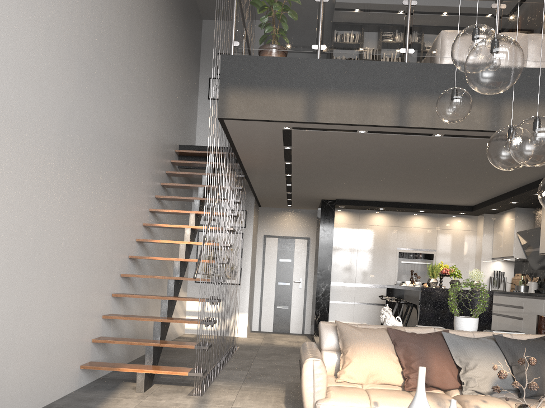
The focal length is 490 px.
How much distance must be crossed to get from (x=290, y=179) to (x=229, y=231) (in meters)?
1.67

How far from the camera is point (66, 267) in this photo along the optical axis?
14.0ft

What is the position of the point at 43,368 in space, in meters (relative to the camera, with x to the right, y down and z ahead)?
(-1.86, 1.32, 3.83)

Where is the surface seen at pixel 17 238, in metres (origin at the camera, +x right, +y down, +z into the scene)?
(-1.82, 0.25, 3.51)

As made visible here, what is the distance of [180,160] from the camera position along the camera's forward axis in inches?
324

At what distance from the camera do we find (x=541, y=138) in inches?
91.0

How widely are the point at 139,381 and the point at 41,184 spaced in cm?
198

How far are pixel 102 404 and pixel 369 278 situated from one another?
20.2ft

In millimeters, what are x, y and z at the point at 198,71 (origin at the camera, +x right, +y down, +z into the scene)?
(-1379, -2454, 9694)

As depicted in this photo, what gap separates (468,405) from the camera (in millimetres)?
3201

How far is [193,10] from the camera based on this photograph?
908 cm

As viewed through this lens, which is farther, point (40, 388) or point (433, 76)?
point (433, 76)

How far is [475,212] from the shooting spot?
29.3 feet

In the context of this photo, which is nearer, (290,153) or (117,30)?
(117,30)

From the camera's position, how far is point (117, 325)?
5.50 meters

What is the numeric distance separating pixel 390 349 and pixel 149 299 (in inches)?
158

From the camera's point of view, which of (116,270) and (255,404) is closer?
(255,404)

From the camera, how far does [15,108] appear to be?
3537 mm

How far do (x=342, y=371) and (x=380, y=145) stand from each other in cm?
265

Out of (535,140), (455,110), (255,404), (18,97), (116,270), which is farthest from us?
(116,270)

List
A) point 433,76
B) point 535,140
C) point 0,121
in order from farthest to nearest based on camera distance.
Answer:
1. point 433,76
2. point 0,121
3. point 535,140

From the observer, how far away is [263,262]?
10.3 meters

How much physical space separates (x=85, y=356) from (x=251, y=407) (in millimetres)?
1739
